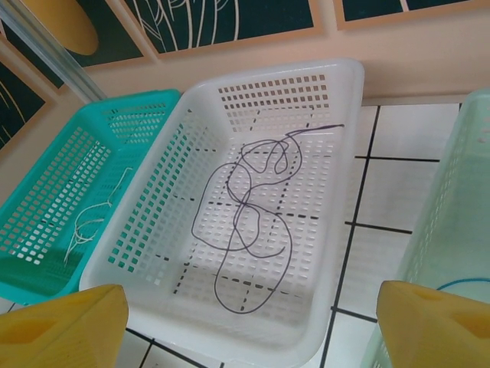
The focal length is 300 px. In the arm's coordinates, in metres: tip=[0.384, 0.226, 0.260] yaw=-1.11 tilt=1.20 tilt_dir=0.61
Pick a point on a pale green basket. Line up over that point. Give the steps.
Pale green basket: pixel (448, 249)
Going straight down, the gripper lands: below the picture
Gap right in the picture ≈ 0.120 m
Gap up in the picture ≈ 0.112 m
Picture right, in the arm's axes = (cos(yaw), sin(yaw)) = (cos(-1.11), sin(-1.11)) = (0.445, -0.896)
Picture up, in the arm's axes = (-sin(yaw), cos(yaw)) = (0.896, 0.445)
Move = gap right * picture right + gap up * picture up = 0.120 * (0.445, -0.896) + 0.112 * (0.896, 0.445) = (0.154, -0.058) m
Target = tip + move = (0.384, 0.226) + (0.154, -0.058) = (0.538, 0.168) m
Distance to move = sqrt(0.154^2 + (-0.058)^2) = 0.165 m
Lined up before the move (within 0.02 m)? 0.165 >= 0.02, so no
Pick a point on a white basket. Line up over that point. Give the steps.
White basket: pixel (148, 252)
Going straight down, the gripper lands: below the picture
Gap right in the picture ≈ -0.210 m
Gap up in the picture ≈ 0.155 m
Picture right, in the arm's axes = (cos(yaw), sin(yaw)) = (cos(-1.11), sin(-1.11)) = (0.445, -0.896)
Picture up, in the arm's axes = (-sin(yaw), cos(yaw)) = (0.896, 0.445)
Move = gap right * picture right + gap up * picture up = -0.210 * (0.445, -0.896) + 0.155 * (0.896, 0.445) = (0.045, 0.257) m
Target = tip + move = (0.384, 0.226) + (0.045, 0.257) = (0.429, 0.483) m
Distance to move = sqrt(0.045^2 + 0.257^2) = 0.261 m
Lined up before the move (within 0.02 m)? 0.261 >= 0.02, so no
